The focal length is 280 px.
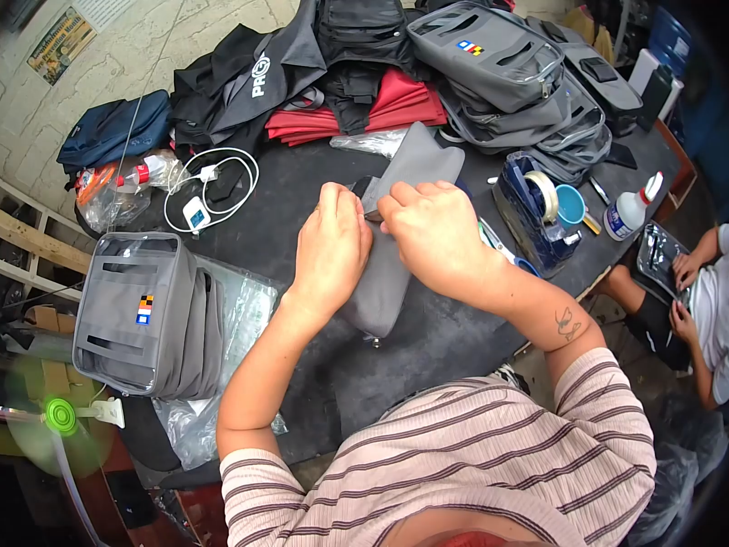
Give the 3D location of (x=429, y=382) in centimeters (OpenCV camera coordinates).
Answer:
(11.2, 18.3, 44.1)

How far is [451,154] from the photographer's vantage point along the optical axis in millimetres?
307

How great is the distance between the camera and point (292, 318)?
0.848ft

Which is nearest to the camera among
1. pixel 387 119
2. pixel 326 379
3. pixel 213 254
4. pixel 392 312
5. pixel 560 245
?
pixel 392 312

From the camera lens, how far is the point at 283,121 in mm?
547

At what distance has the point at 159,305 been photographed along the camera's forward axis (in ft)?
1.11

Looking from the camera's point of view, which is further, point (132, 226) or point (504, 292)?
point (132, 226)

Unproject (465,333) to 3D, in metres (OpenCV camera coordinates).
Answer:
(0.176, 0.103, 0.455)

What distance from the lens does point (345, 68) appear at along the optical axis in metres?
0.49

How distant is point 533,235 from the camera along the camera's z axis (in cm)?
42.4

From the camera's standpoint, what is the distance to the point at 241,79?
1.807 feet

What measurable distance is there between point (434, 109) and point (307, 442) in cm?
69.1

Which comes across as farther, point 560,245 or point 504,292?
point 560,245

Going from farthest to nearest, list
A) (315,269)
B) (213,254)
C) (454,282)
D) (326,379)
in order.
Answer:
(213,254), (326,379), (315,269), (454,282)

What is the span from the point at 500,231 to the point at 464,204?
1.084 ft

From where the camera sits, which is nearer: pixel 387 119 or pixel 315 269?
pixel 315 269

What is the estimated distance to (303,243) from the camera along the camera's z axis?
265mm

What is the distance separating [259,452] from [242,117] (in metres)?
0.67

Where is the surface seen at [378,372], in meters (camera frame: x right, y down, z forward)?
(0.027, 0.168, 0.460)

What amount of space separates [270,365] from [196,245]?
506 millimetres

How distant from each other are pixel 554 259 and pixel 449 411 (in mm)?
310

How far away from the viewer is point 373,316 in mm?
293

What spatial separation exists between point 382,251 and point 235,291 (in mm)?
376
